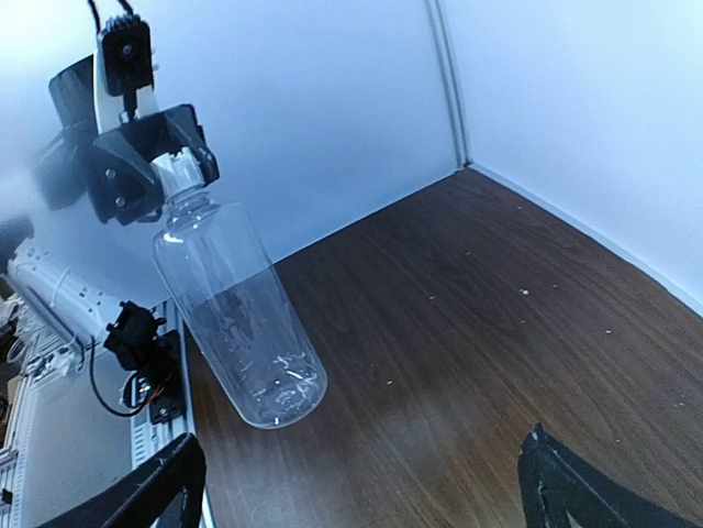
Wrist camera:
Prompt: How much distance separates the camera from the surface at <144, 480>? I need it in cm.
Response: 6.4 cm

Prompt: How far is the surface at <538, 173> from where the picture was taken? I need it in cm.
Response: 64.4 cm

Prompt: am i right that the surface at <179, 131> is further from camera than the surface at <517, 169>
Response: no

